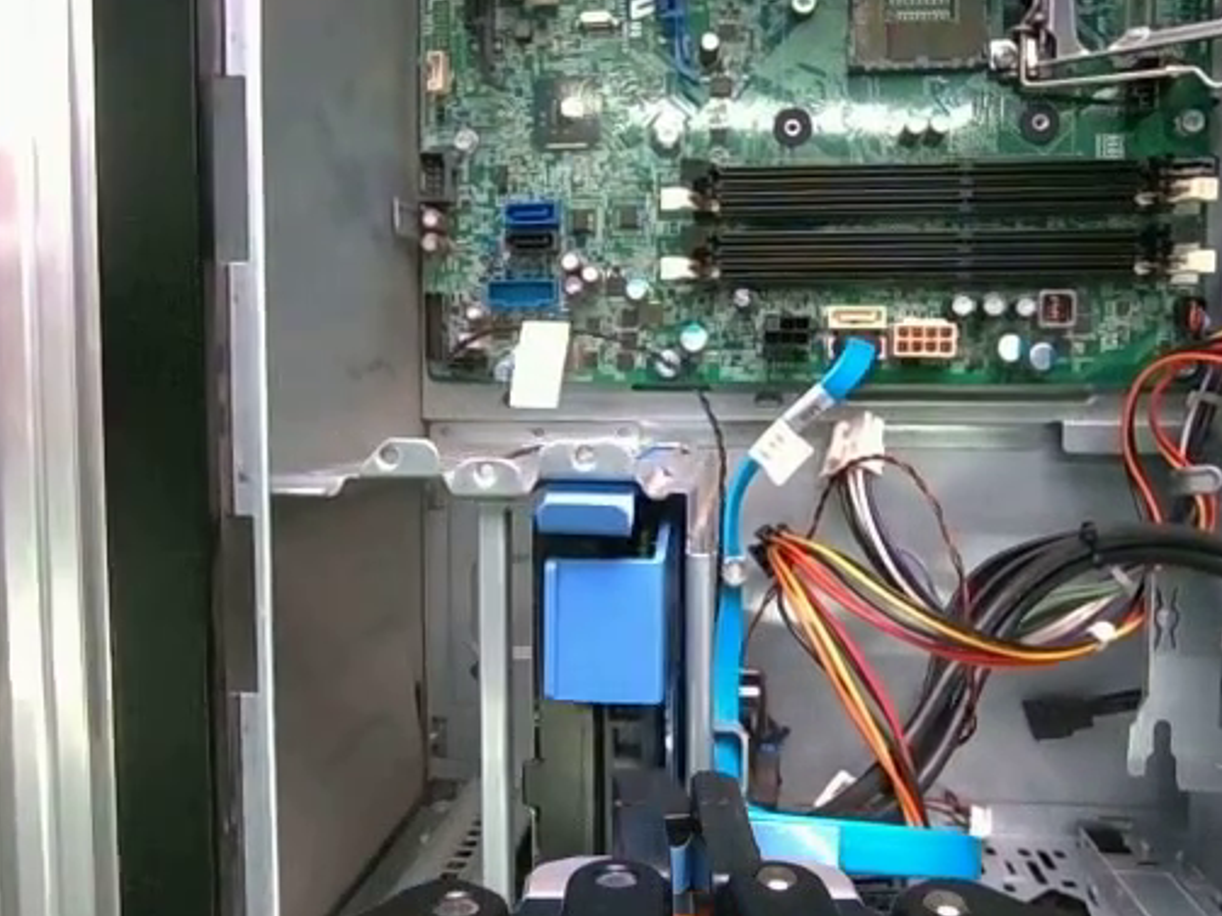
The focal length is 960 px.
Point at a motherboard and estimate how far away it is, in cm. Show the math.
Pixel: (768, 105)
Opposite edges: (423, 119), (1215, 119)
Size in the image = 1215 − 423 = 792 px
Actual size ≈ 24.6 cm
Distance from the camera = focal length × actual size / size in the image = 960 × 24.6 / 792 = 29.8 cm
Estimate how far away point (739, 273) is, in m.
0.299
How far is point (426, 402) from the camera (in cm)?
32.6
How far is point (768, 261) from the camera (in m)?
0.298
